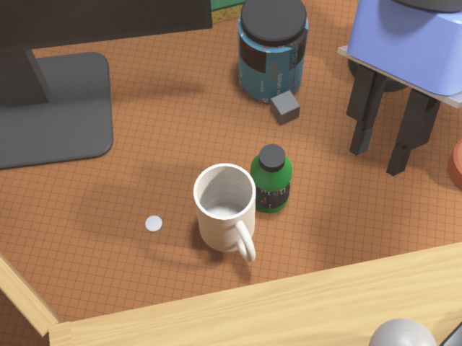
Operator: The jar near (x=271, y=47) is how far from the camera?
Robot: 81.7 cm
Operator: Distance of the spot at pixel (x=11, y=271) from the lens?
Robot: 48.1 cm
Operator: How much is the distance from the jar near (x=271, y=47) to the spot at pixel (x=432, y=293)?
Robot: 43.1 cm
